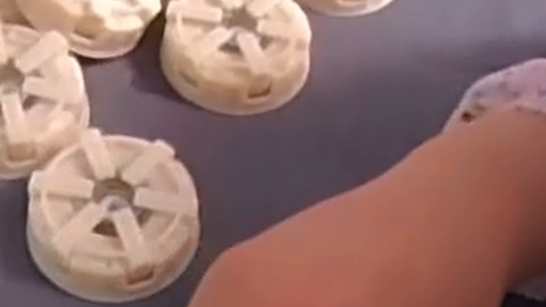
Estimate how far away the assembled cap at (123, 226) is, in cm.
41.0
